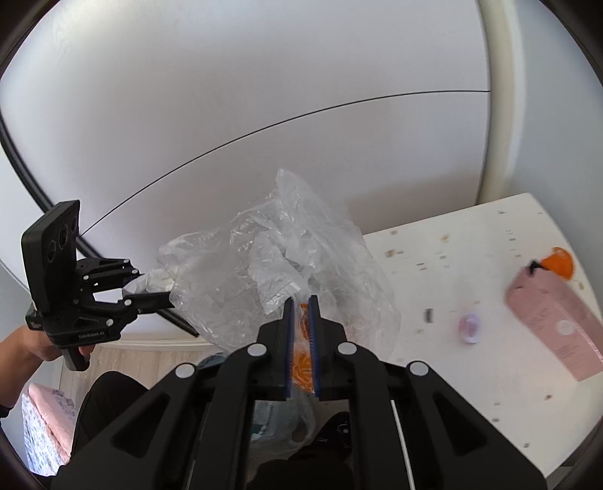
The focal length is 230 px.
Operator: How far away does pixel x=458, y=342 sit from the point where this was shot in centimetres? Answer in JSON.
Robot: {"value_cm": 22}
Operator: How far away does pixel x=374, y=102 sit from the point where this was shot in centimetres? Answer in JSON.
Robot: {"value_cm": 27}
Operator: How far away does pixel x=187, y=123 sit from the point where this was shot in centimetres? Answer in JSON.
Robot: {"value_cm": 29}
Operator: How far away does pixel x=154, y=136 sit from the point where this was shot in centimetres? Answer in JSON.
Robot: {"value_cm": 30}
Operator: How far away does pixel x=144, y=349 sit from the point where this was shot in centimetres? Answer in JSON.
Robot: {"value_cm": 108}
Operator: How far away does pixel x=484, y=346 sit from the point where this was shot in centimetres? Answer in JSON.
Robot: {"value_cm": 20}
Operator: How far is pixel x=484, y=346 located from pixel x=374, y=102 in centimetres? Answer in JSON.
Robot: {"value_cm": 36}
Operator: From where this photo was taken, how far away is pixel x=457, y=144 in centimetres? Answer in JSON.
Robot: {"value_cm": 31}
